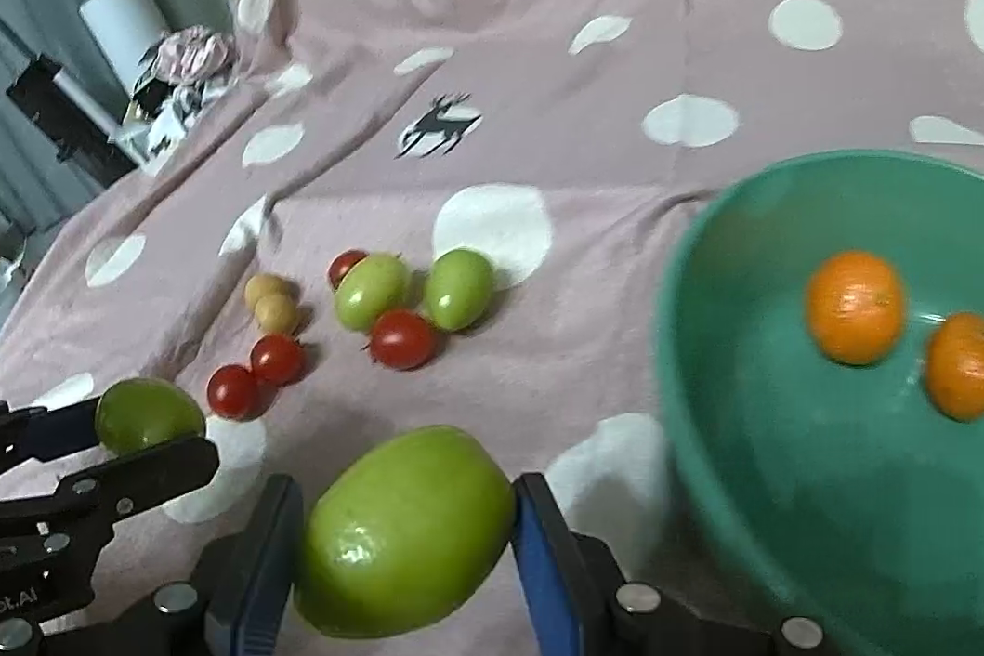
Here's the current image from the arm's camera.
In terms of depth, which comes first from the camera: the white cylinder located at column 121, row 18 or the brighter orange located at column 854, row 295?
brighter orange
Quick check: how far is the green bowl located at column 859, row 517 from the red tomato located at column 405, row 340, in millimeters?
212
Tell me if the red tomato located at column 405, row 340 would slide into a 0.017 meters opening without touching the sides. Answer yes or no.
No
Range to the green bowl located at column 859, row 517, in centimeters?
15.1
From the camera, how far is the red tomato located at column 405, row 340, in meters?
0.270
